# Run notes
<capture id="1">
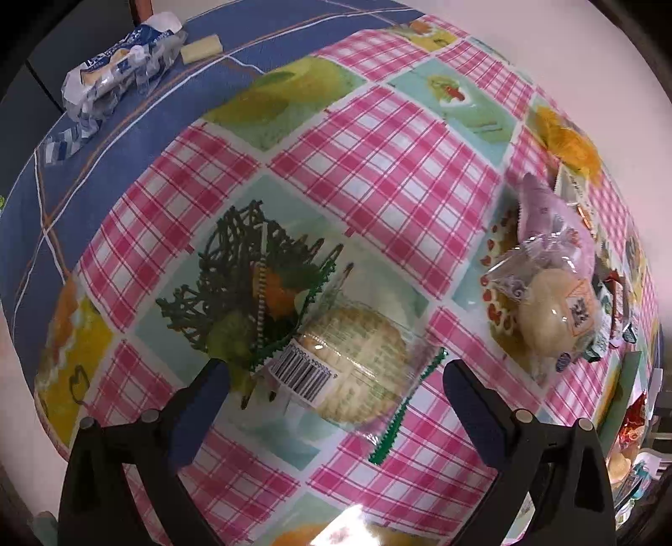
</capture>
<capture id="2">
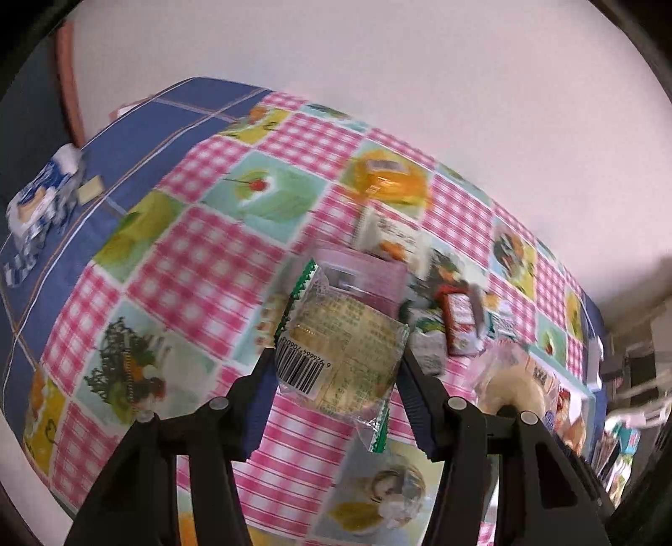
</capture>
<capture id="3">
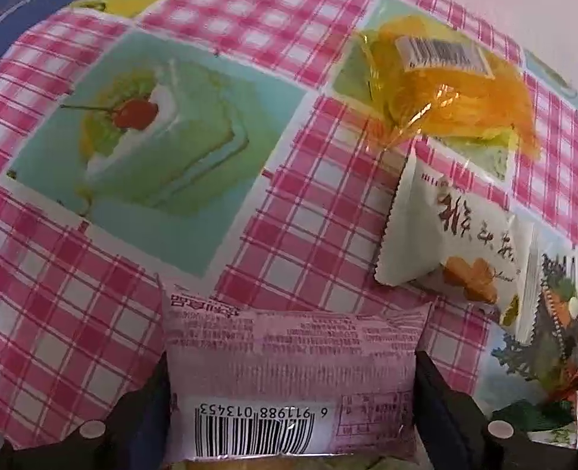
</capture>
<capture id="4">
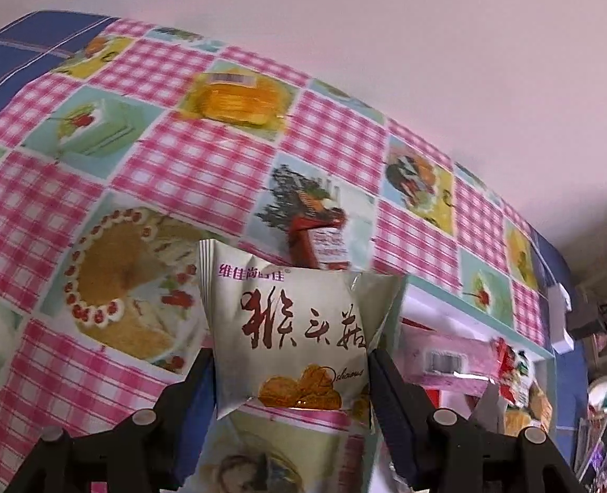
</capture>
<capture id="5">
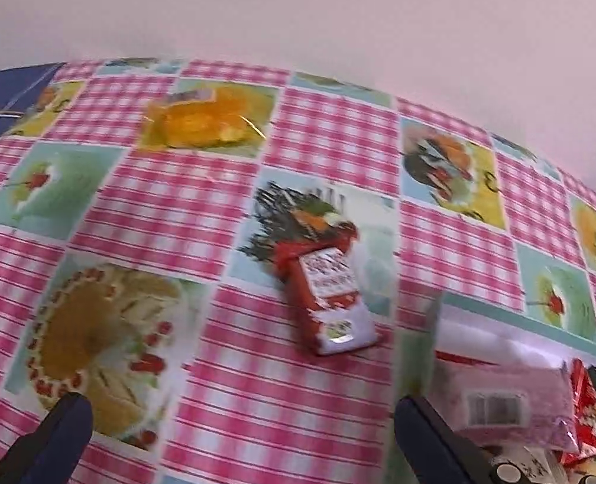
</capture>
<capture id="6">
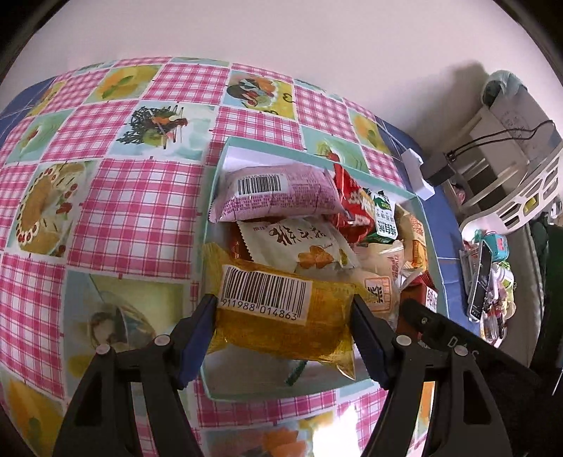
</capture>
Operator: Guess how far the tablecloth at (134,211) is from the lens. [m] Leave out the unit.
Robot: 0.165
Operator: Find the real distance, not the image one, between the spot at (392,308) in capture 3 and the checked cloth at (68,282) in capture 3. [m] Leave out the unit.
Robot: 0.138
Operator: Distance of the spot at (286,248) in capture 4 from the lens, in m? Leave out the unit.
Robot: 0.277
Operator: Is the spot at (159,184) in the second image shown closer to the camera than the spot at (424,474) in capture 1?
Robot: no
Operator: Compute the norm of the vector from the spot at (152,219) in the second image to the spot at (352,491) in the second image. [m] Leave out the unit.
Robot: 0.340
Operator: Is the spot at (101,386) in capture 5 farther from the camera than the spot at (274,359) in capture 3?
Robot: yes
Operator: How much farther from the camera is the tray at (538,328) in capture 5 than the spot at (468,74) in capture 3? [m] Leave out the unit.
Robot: 0.078
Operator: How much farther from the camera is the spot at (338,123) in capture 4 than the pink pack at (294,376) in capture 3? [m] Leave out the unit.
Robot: 0.302
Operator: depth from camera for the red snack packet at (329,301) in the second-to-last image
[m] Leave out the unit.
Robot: 0.216
